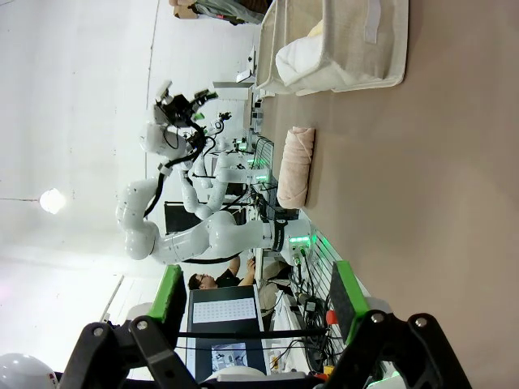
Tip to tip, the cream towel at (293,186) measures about 21 centimeters.
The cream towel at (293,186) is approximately 8 centimeters in width.
